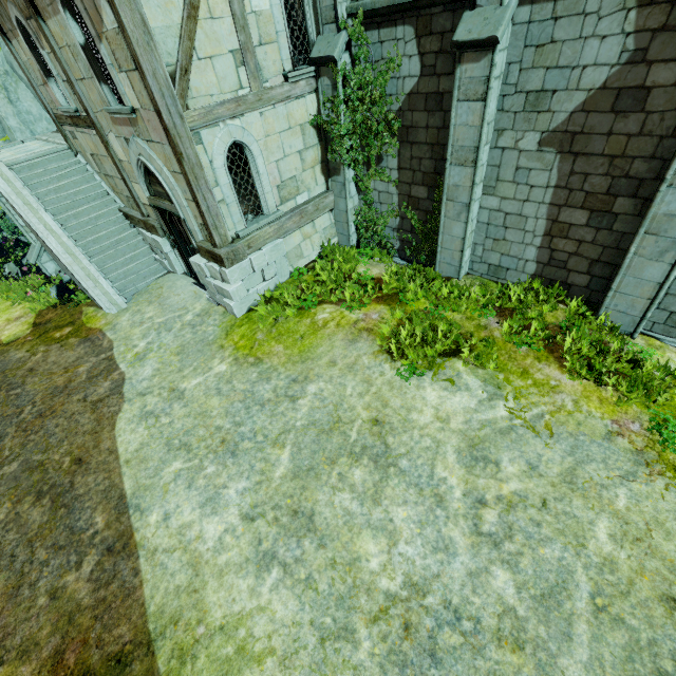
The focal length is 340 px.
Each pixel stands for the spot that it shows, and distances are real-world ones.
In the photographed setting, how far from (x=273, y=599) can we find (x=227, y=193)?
7.92 metres

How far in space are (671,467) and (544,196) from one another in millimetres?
5195

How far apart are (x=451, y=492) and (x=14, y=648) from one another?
6.57 meters

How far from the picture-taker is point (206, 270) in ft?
29.1

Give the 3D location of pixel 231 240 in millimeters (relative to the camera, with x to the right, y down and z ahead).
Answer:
(-2650, -2439, 8438)

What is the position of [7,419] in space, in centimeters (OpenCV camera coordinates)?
(-764, 189, 782)

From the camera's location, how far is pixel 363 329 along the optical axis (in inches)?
311

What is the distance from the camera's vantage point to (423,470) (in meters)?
5.52

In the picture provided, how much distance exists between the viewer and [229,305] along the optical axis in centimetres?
880

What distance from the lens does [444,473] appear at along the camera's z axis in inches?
213

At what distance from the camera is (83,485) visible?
6320 millimetres

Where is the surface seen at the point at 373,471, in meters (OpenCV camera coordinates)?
(0.60, 2.25, 5.70)

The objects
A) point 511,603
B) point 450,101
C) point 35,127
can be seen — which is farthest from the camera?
point 35,127

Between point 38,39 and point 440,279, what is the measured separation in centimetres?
1170

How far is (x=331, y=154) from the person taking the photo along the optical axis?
8.98 m

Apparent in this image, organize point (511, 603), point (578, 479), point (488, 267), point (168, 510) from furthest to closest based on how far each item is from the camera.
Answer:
point (488, 267), point (168, 510), point (578, 479), point (511, 603)

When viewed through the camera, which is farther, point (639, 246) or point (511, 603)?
point (639, 246)

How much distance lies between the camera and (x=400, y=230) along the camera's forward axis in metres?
9.43

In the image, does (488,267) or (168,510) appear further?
(488,267)

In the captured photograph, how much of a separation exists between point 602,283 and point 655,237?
55.5 inches

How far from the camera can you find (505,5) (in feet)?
18.3

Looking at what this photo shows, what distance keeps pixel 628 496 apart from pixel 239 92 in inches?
395

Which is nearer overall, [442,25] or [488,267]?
[442,25]
